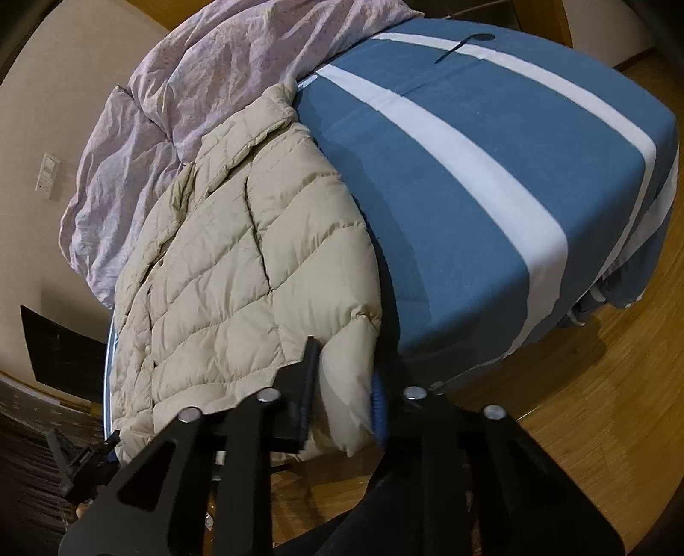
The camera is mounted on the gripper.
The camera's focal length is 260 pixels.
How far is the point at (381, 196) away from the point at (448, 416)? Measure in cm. 13.7 cm
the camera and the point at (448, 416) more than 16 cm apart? no
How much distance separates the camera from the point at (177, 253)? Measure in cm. 24.4 cm
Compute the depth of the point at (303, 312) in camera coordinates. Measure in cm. 12.8 cm
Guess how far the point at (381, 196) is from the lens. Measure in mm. 164 mm
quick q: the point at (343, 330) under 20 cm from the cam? yes
